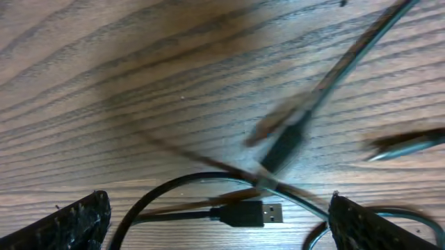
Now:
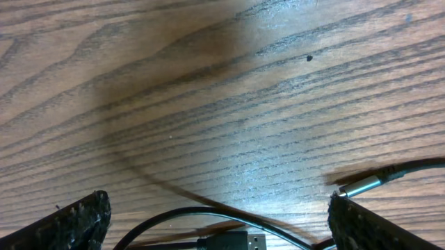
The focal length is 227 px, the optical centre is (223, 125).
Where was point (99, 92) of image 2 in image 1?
[104, 45]
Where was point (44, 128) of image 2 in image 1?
[48, 88]
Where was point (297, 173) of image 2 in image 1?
[319, 139]
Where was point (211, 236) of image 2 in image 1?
[224, 205]
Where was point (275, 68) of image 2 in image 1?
[302, 16]
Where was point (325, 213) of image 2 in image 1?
[347, 184]
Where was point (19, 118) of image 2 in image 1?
[22, 76]
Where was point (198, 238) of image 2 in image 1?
[211, 207]
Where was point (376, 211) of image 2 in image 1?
[403, 183]
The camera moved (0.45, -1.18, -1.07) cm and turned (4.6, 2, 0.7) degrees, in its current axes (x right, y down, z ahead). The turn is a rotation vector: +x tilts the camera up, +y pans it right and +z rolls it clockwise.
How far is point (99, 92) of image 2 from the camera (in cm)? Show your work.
In image 1: (104, 45)
Lens distortion: small
With the camera's turn undone = (104, 45) rotated by (-4.6, -2, -0.7) degrees = (96, 65)
Parallax in y = 65 - 92 = -27 px
Pixels from centre = 65 - 125 = -60 px
Depth = (focal length * move down - pixels from centre * move ahead) / parallax = (227 * (-1.18) - (-60) * (-1.07)) / (-27) = (-267.86 - 64.2) / (-27) = -332.06 / (-27) = 12.3 cm
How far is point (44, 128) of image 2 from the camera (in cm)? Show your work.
In image 1: (48, 88)
Lens distortion: small
With the camera's turn undone = (48, 88) rotated by (-4.6, -2, -0.7) degrees = (36, 108)
Parallax in y = 108 - 128 = -20 px
Pixels from centre = 108 - 125 = -17 px
Depth = (focal length * move down - pixels from centre * move ahead) / parallax = (227 * (-1.18) - (-17) * (-1.07)) / (-20) = (-267.86 - 18.19) / (-20) = -286.05 / (-20) = 14.3 cm
